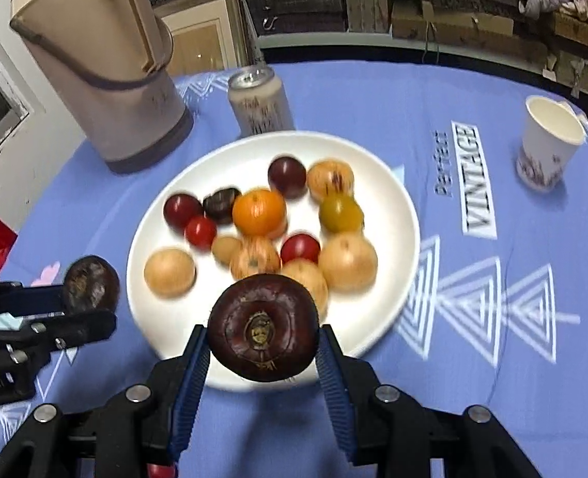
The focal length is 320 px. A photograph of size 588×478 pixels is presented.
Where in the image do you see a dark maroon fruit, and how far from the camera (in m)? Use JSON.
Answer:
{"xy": [264, 326], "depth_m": 0.110}

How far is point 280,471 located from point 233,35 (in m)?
1.330

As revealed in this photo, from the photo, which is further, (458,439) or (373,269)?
(373,269)

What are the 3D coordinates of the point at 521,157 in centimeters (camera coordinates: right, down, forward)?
(24.9, -9.1, 27.2)

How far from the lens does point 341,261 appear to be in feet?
0.729

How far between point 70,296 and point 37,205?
0.428 metres

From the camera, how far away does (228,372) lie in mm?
203

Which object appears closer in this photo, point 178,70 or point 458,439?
point 458,439

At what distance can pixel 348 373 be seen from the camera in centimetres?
8.6

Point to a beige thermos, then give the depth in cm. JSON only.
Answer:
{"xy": [101, 55], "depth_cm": 27.0}

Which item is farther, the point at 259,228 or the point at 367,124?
the point at 367,124

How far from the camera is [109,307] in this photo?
150 mm

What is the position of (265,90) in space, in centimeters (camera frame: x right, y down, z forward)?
(-2.7, -15.8, 31.2)

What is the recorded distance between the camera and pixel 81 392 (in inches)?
9.15

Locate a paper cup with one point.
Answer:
(548,143)

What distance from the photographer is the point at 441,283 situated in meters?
0.241

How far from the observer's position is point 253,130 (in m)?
0.349

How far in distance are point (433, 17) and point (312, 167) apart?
3.446ft

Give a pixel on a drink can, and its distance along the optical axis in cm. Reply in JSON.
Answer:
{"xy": [261, 101], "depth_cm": 31.7}

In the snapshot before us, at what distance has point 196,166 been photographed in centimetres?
32.7

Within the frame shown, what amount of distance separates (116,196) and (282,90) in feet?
0.861
